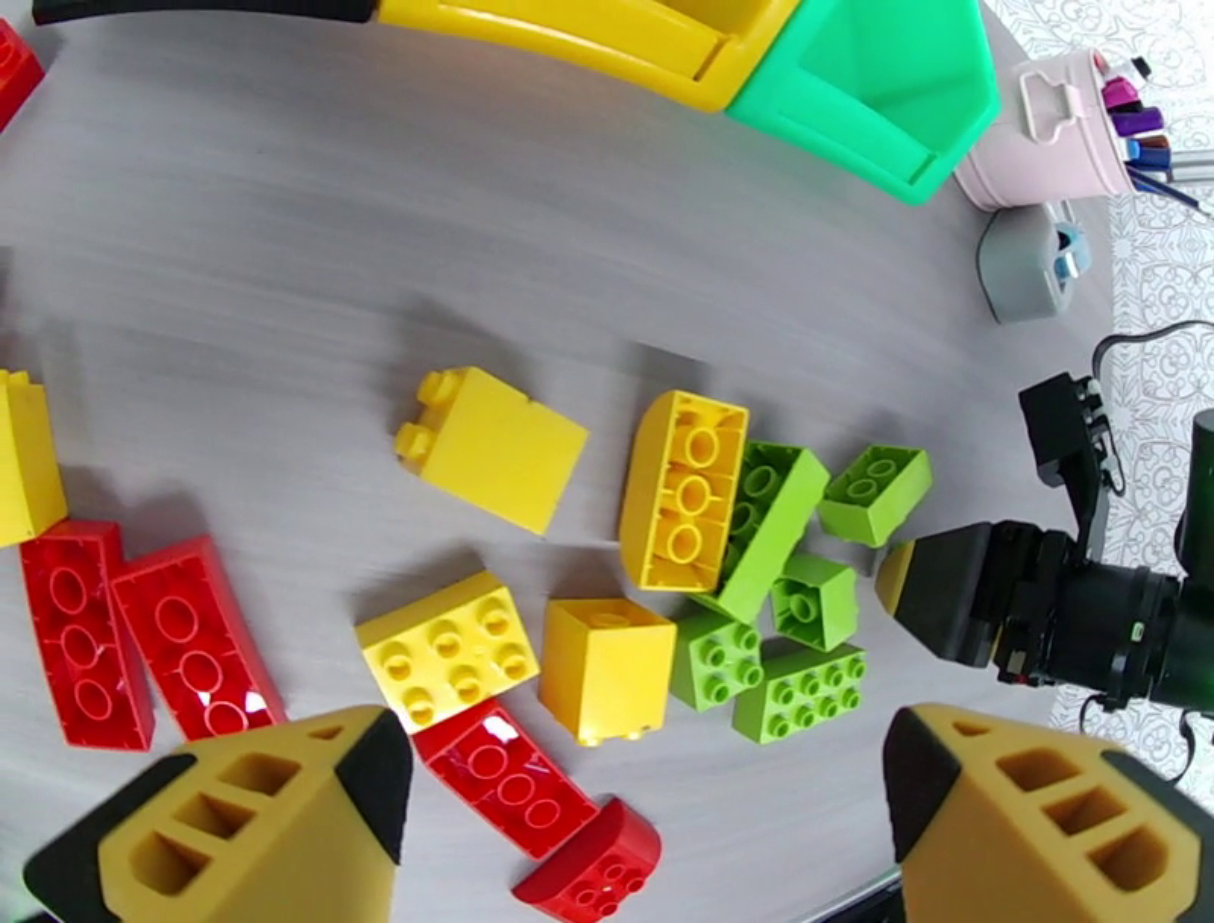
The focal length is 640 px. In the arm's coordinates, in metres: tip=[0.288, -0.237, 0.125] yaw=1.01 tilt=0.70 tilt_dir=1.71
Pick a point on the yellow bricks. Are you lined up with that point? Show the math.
Yellow bricks: at (448, 650)
Where the gripper would land, going straight down: (440, 603)
Offset right in the picture ≈ 0.000 m
Offset up in the picture ≈ -0.013 m
Picture right, in the arm's axes = (cos(yaw), sin(yaw)) = (cos(1.01), sin(1.01)) = (0.532, 0.847)
Picture up, in the arm's axes = (-sin(yaw), cos(yaw)) = (-0.847, 0.532)
Move = offset right × picture right + offset up × picture up = 0.000 × (0.532, 0.847) + (-0.013) × (-0.847, 0.532) = (0.011, -0.007) m
New position = tip + move = (0.288, -0.237) + (0.011, -0.007) = (0.299, -0.244) m
Distance to move = √(0.011² + (-0.007)²) = 0.013 m
Lined up (within 0.02 m)? 0.013 < 0.02, so yes
